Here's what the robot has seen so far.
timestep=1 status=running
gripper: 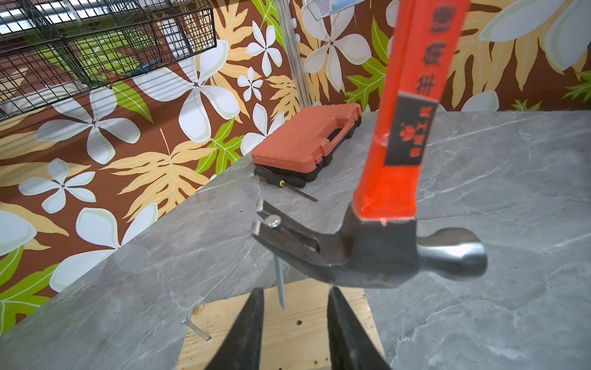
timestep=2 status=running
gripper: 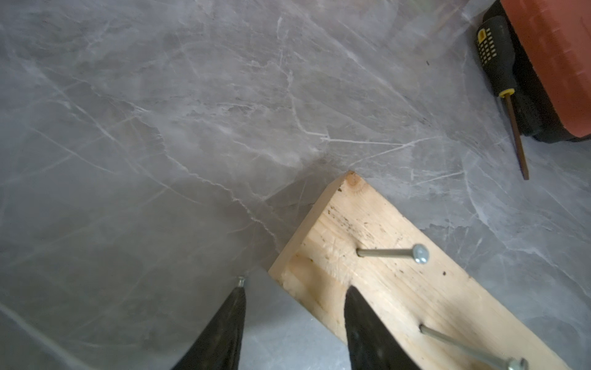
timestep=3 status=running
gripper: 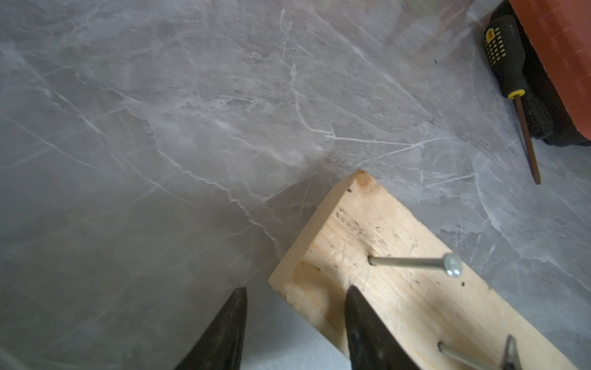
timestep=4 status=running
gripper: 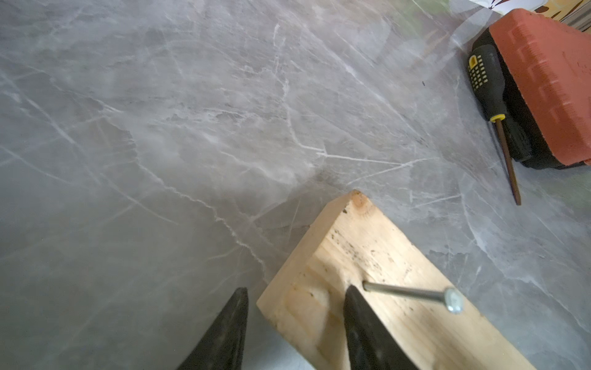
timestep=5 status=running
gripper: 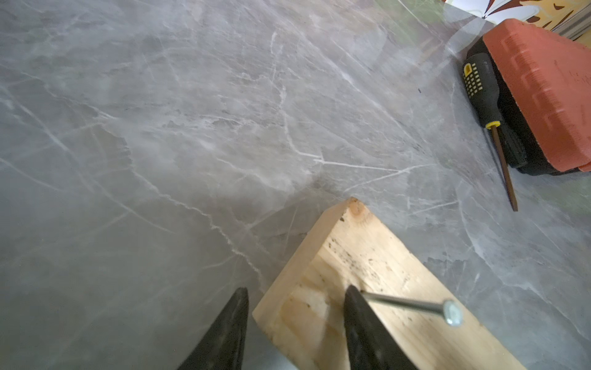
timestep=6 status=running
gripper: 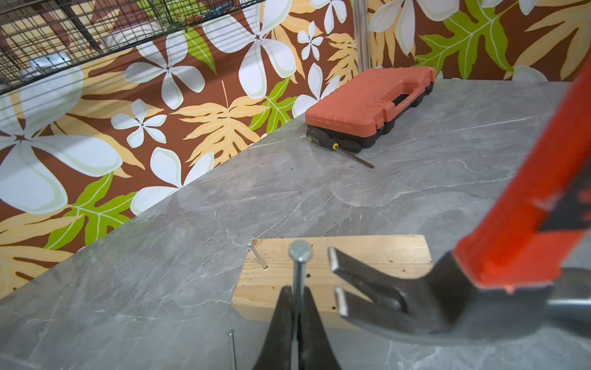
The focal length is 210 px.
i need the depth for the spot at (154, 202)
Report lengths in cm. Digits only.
52.2
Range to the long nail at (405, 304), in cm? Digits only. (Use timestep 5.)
7.8
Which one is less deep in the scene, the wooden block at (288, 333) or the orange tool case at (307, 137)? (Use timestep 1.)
wooden block
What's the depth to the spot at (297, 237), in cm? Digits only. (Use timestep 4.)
14.0
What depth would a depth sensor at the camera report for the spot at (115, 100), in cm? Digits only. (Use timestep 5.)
13.2
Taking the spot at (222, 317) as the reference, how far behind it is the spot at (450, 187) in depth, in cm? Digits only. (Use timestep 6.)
4.1
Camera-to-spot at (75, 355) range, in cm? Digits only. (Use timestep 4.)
9.3
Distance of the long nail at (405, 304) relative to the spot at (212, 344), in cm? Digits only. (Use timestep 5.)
6.8
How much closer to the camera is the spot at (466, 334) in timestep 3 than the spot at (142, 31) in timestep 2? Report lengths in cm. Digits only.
5.7
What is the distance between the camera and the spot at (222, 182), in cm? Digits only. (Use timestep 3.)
13.8
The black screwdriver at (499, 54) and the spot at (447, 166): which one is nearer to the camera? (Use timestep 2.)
spot at (447, 166)
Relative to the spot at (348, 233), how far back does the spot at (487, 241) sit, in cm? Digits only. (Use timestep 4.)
8.9
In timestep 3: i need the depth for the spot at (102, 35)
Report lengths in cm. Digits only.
14.4
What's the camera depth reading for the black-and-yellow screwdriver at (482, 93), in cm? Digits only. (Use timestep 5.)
25.9
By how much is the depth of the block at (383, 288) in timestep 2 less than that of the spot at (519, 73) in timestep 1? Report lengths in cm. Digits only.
32.9
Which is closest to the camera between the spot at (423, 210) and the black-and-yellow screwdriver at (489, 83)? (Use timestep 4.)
spot at (423, 210)
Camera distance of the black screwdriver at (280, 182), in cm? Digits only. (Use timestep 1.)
45.4
